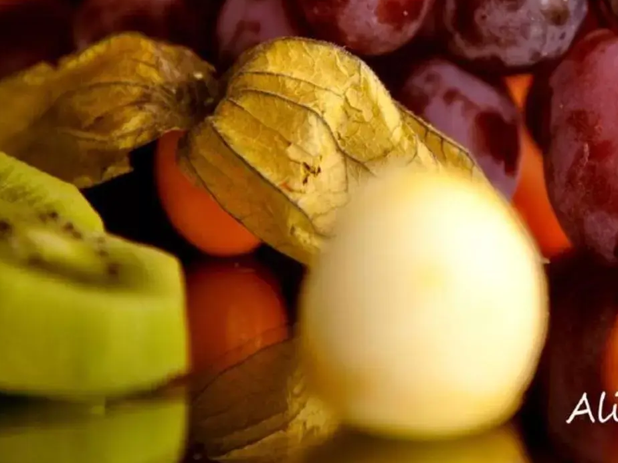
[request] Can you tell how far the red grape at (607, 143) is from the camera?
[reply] 229 mm
